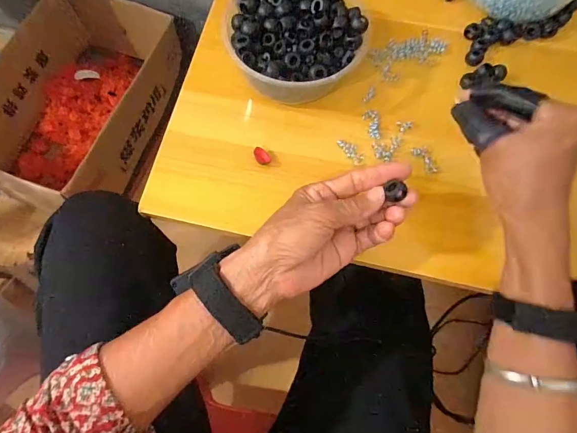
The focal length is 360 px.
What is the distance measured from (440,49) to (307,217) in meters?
0.30

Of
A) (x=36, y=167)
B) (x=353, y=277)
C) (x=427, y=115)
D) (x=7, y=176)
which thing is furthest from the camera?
(x=36, y=167)

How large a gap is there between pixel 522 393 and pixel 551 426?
23mm

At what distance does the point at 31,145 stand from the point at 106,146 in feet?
1.06

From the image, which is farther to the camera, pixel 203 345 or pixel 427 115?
pixel 427 115

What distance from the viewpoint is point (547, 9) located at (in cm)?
42.7

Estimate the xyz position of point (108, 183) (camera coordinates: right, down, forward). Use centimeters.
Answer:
(-38.3, -6.9, 73.1)

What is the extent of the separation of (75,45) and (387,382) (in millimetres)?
1009

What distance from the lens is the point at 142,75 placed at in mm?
760

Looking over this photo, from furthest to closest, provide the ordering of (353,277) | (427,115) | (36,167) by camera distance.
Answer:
(36,167) > (353,277) > (427,115)

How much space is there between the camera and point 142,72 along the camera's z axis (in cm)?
75.8

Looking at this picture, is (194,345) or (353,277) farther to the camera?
(353,277)

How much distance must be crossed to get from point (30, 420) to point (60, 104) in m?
0.87

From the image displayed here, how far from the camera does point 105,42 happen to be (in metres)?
0.91

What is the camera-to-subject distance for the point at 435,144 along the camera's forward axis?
0.39 metres

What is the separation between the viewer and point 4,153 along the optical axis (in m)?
0.82

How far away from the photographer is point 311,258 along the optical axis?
0.896 ft

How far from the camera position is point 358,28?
13.92 inches

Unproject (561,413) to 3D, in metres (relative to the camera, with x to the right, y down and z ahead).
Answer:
(0.185, 0.135, 0.267)

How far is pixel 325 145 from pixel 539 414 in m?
0.27

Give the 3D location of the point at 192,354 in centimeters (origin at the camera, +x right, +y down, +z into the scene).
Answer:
(-7.2, 10.4, 26.6)

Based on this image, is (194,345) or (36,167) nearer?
(194,345)

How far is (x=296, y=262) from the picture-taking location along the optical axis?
0.882 feet
